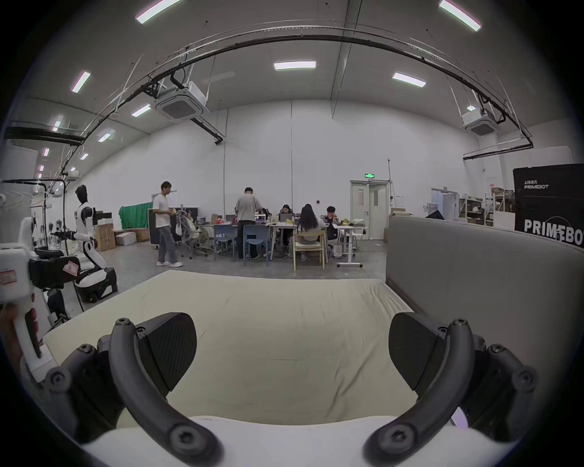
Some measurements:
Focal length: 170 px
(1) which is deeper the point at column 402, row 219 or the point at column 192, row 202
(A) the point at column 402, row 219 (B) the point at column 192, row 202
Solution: B
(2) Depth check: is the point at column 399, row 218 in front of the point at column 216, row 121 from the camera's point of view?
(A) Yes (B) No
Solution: A
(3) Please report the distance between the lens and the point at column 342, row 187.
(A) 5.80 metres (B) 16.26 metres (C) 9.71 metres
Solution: A
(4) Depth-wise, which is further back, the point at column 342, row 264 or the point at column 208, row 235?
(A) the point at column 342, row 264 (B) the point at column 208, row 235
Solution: B
